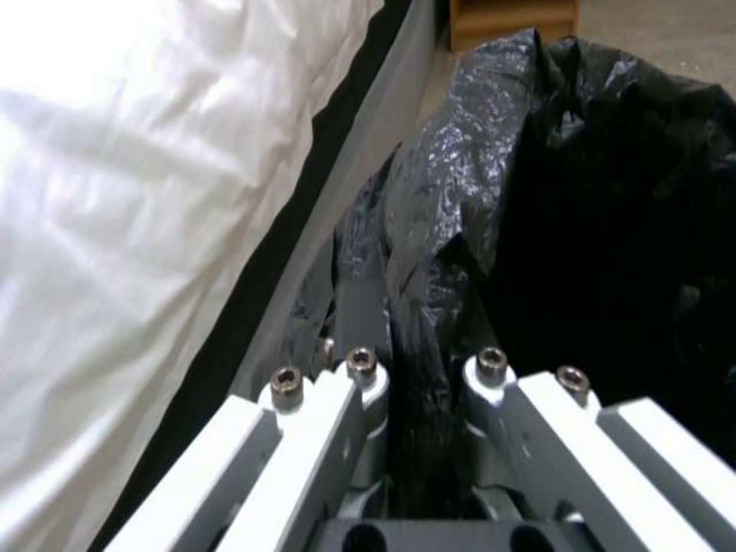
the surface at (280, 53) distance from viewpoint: 42.2 centimetres
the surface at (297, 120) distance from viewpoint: 47.5 centimetres
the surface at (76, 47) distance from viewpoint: 25.9 centimetres
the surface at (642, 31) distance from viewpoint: 114.8 centimetres
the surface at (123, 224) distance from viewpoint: 27.8 centimetres
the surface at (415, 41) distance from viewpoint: 105.4 centimetres
